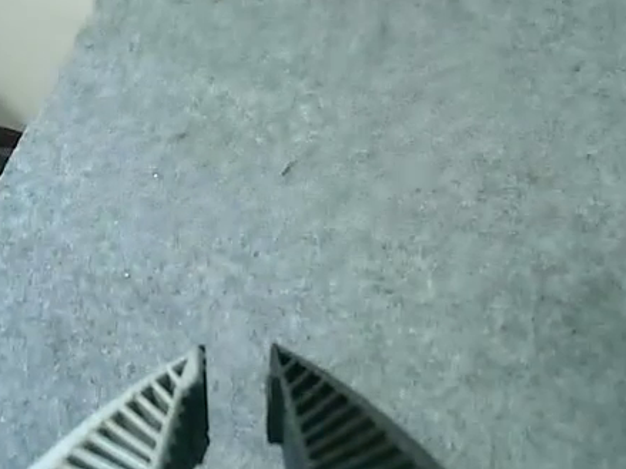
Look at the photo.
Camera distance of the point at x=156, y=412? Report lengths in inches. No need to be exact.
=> 4 inches
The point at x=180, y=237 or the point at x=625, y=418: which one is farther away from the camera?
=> the point at x=180, y=237
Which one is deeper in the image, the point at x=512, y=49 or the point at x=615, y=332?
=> the point at x=512, y=49
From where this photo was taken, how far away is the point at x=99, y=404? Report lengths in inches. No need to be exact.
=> 13 inches
